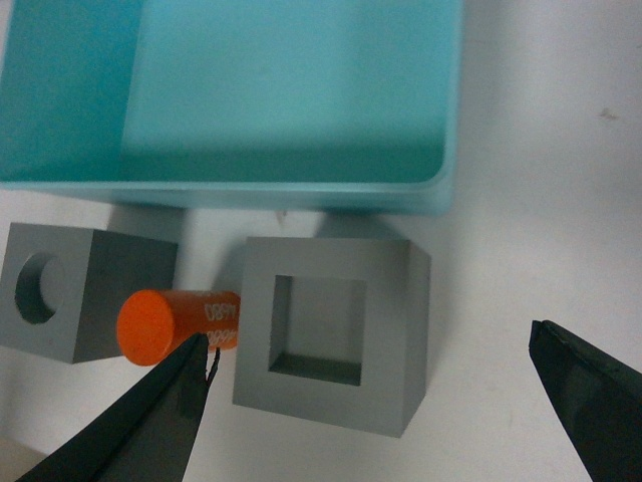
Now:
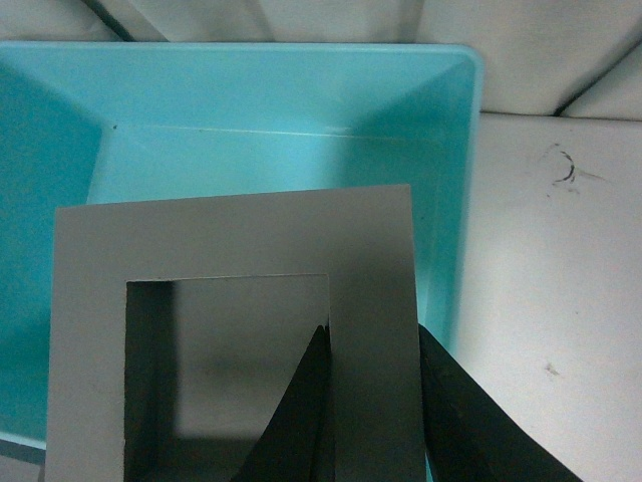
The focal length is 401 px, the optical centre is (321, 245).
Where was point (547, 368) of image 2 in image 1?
[601, 114]
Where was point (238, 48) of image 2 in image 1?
out of view
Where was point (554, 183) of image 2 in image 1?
out of view
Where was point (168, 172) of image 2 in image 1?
[203, 13]
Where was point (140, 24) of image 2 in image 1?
out of view
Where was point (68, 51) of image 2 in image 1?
out of view
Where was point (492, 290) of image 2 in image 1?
[532, 45]
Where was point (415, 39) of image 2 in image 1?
out of view
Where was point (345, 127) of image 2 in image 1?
out of view
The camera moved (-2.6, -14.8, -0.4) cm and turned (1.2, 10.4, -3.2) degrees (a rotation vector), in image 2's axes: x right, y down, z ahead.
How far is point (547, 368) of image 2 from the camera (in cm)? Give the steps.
Match in image 1: (601, 114)
Lens distortion: small
Without the rotation = (601, 114) rotated by (-1.2, -10.4, 3.2) degrees = (508, 148)
Disparity in y = 148 - 368 = -220 px
Pixels from centre = 148 - 245 = -97 px
Depth = (focal length * move down - pixels from centre * move ahead) / disparity = (401 * (-14.8) - (-97) * (-0.4)) / (-220) = (-5934.8 - 38.8) / (-220) = -5973.6 / (-220) = 27.2 cm
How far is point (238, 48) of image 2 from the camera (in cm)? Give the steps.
Match in image 1: out of view, so can't triangulate
Depth by eye ≈ 22.8 cm
